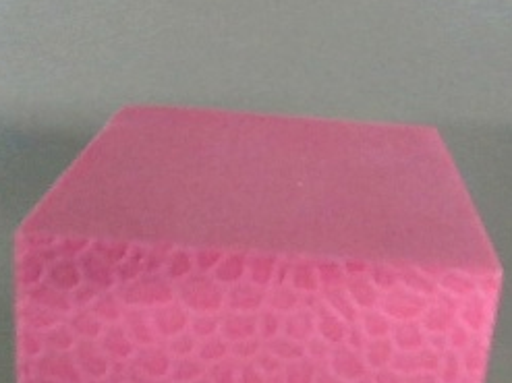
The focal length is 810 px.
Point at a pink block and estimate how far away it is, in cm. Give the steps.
Pixel: (256, 295)
Opposite edges: (17, 348), (488, 348)
Apparent span = 488 − 17 = 471 px
Physical span ≈ 5.8 cm
Depth = focal length × physical span ÷ apparent span = 810 × 5.8 ÷ 471 = 10.0 cm
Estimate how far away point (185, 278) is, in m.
0.095
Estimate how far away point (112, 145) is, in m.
0.129
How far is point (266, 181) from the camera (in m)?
0.118
